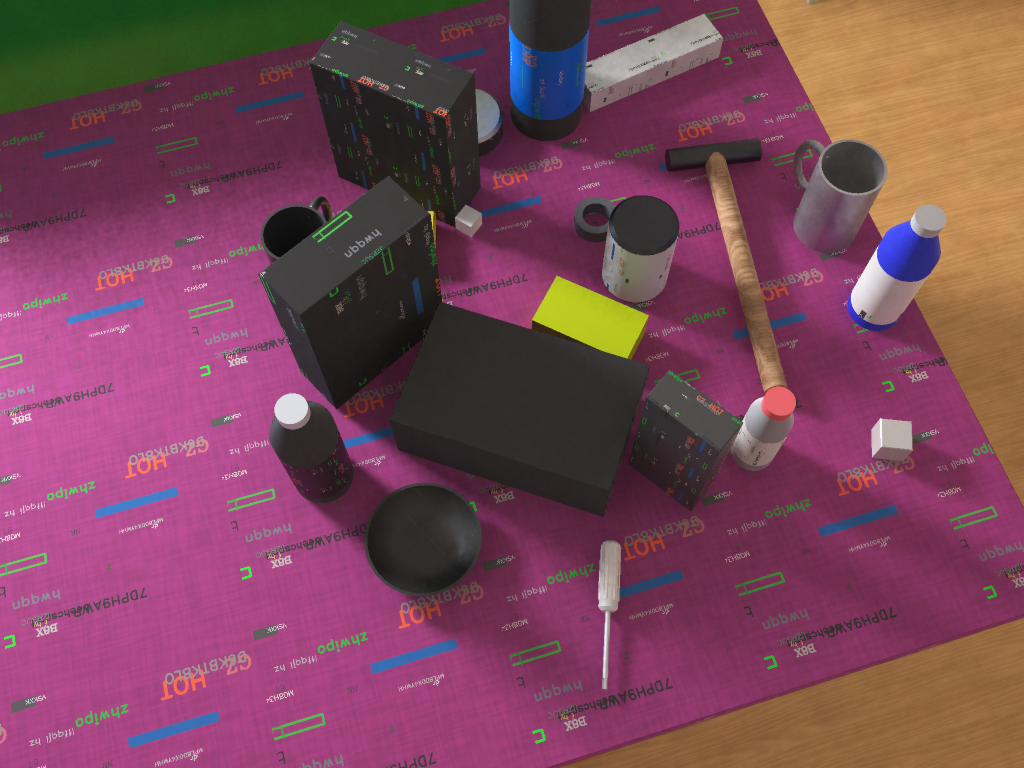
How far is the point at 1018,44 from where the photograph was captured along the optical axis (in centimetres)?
251.1

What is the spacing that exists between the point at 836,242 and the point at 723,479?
312 mm

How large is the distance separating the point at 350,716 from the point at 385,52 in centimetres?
66.3

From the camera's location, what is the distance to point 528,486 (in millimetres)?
1086

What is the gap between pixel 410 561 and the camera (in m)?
1.07

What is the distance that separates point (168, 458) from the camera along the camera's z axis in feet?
3.68

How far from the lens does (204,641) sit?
104.3 cm

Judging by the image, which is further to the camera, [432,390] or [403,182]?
[403,182]

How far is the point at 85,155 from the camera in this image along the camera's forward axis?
1285 mm

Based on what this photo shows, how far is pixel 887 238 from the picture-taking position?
107.5cm

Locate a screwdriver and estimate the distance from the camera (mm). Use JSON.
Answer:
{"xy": [608, 593], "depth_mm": 1041}

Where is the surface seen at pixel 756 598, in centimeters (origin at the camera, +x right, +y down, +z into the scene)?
(24.3, 21.3, 105.8)

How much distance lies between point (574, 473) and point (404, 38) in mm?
655

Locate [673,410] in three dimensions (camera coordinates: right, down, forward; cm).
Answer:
(14.5, 2.4, 95.3)

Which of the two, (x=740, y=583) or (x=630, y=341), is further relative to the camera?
(x=630, y=341)

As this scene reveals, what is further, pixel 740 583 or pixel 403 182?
pixel 403 182

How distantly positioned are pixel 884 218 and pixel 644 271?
1.38 meters

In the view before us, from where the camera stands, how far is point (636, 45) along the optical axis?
1306 millimetres
